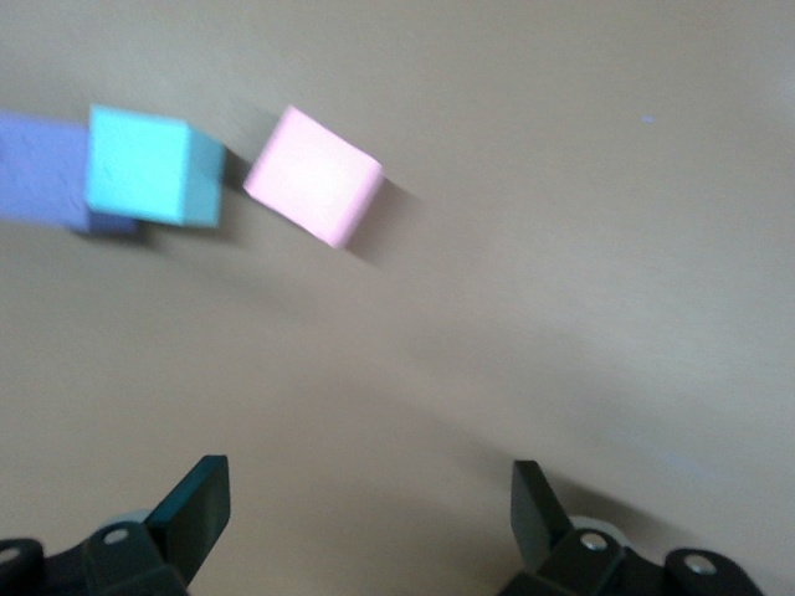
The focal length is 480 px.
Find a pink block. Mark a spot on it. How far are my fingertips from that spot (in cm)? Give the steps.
Where the fingertips would meet: pixel (371, 485), depth ≈ 16.4 cm
Pink block: pixel (312, 176), depth ≈ 29.8 cm
Forward = object depth - fingertip depth = 29.8 - 16.4 = 13.4 cm
Right of the fingertips ≈ -4.5 cm
Down from the fingertips ≈ -14.0 cm
Distance = √(forward² + right² + down²) = √(13.4² + (-4.5)² + (-14.0)²) = 19.9 cm
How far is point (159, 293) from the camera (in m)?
0.364
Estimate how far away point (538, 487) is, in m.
0.130
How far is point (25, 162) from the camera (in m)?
0.294
